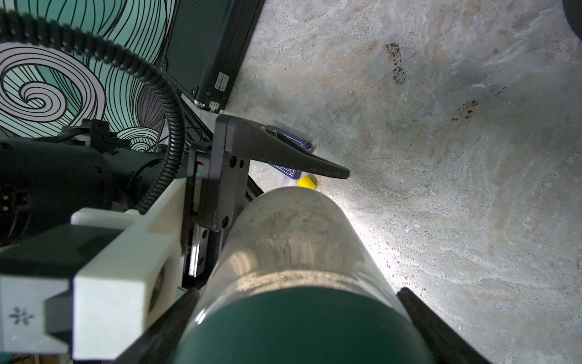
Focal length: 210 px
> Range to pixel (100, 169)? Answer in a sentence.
From the lens, pixel (100, 169) is about 5.7 inches away.
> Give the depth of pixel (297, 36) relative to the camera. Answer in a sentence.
The z-distance from the camera to pixel (297, 36) is 14.3 inches.
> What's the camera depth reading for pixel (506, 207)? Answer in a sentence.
The z-distance from the camera to pixel (506, 207) is 8.4 inches.
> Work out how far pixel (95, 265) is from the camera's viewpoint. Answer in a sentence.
Relative to the camera, pixel (95, 265) sits at a depth of 2.6 inches.
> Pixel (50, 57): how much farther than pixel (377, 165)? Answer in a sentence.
Measured from the camera, pixel (50, 57) sits behind pixel (377, 165) by 5.5 inches.
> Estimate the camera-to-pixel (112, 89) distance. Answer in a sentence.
The distance from the camera to pixel (112, 89) is 20.3 inches.
